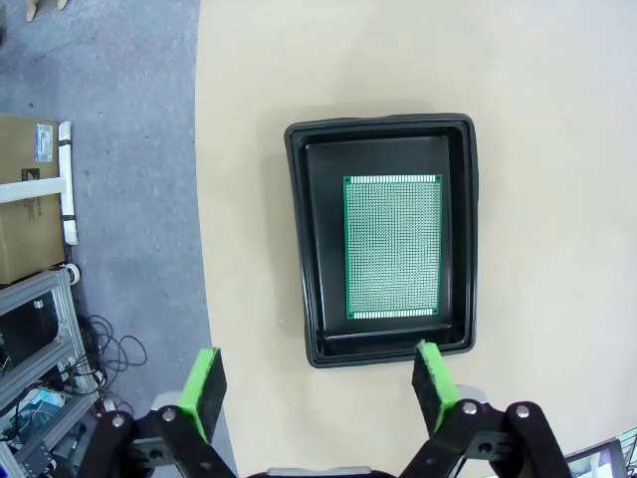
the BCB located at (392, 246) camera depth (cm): 28.5
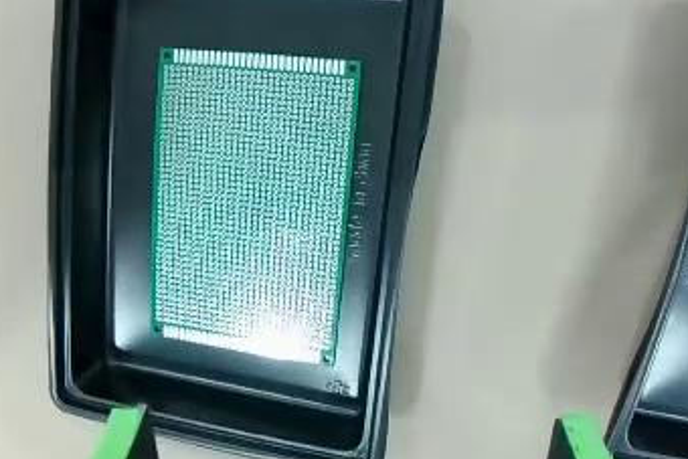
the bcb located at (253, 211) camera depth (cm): 27.9
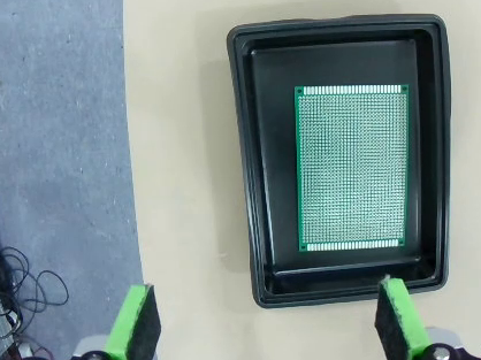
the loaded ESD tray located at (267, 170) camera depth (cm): 28.6
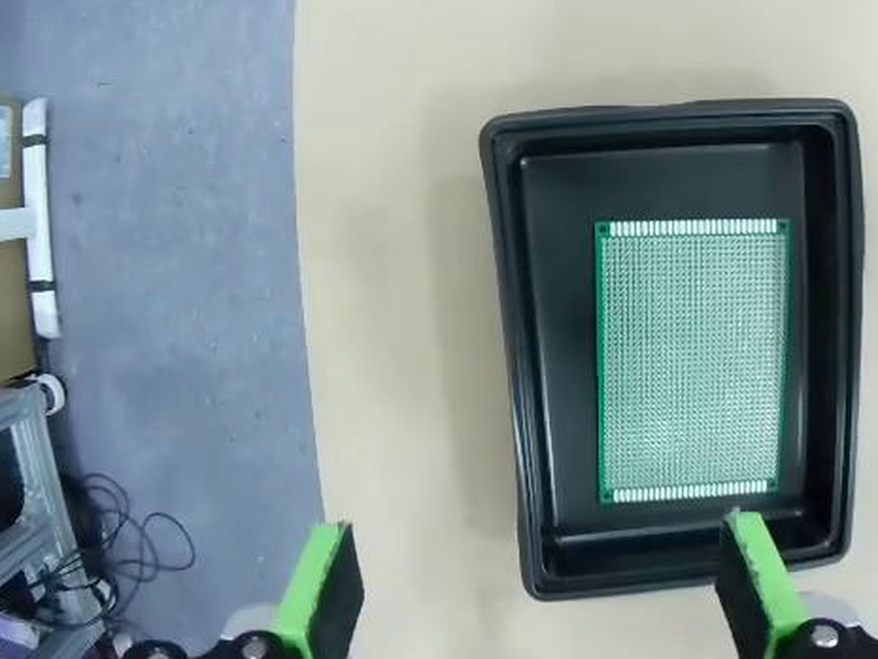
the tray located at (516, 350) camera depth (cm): 24.1
